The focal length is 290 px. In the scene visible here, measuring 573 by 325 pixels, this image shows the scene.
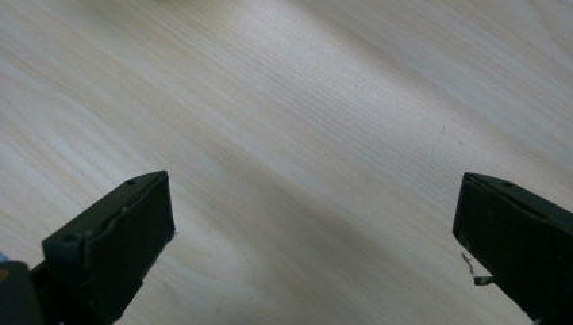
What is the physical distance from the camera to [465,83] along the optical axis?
0.145 m

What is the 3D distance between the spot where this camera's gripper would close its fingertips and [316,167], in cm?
3.1

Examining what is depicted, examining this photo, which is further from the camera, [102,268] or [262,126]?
[262,126]

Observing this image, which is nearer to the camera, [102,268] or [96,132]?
[102,268]

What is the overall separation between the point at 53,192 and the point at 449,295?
19.7 centimetres

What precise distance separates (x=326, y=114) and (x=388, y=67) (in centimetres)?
4.0

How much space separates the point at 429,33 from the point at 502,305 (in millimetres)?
134

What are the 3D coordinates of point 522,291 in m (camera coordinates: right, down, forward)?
(0.056, 0.030, 0.069)

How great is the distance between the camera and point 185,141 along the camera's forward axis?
0.145 m

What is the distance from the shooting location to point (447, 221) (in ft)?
0.452

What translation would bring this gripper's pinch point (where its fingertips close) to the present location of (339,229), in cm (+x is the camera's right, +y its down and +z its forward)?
(1.7, 2.3, 2.6)

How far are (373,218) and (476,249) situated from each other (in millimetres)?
58

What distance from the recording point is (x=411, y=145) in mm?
142

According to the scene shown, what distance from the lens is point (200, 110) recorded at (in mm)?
147

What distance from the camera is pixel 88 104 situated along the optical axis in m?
0.149

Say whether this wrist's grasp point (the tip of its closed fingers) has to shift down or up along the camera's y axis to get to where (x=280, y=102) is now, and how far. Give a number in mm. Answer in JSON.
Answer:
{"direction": "up", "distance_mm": 39}

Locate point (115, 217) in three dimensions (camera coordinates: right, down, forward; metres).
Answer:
(-0.038, 0.012, 0.066)

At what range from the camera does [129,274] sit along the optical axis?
0.070 meters

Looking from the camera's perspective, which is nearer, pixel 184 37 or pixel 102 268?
pixel 102 268

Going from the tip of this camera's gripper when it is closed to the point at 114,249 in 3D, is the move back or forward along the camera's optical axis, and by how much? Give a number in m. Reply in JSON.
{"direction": "back", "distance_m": 0.048}

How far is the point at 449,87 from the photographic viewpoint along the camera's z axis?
145 millimetres

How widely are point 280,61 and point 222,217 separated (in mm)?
82

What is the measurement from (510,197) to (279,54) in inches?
4.55

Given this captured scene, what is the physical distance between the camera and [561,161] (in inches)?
5.49

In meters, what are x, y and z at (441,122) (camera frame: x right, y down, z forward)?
(0.076, -0.020, 0.143)
